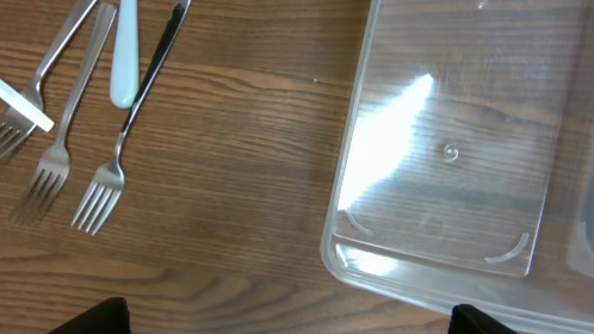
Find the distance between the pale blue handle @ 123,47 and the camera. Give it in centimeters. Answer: around 30 centimeters
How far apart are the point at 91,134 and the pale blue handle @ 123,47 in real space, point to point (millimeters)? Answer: around 72 millimeters
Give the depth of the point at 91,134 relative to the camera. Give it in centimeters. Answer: around 30 centimeters
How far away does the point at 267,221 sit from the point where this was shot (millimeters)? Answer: around 298 millimeters
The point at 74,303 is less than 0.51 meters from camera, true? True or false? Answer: true
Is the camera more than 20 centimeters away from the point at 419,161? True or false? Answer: true
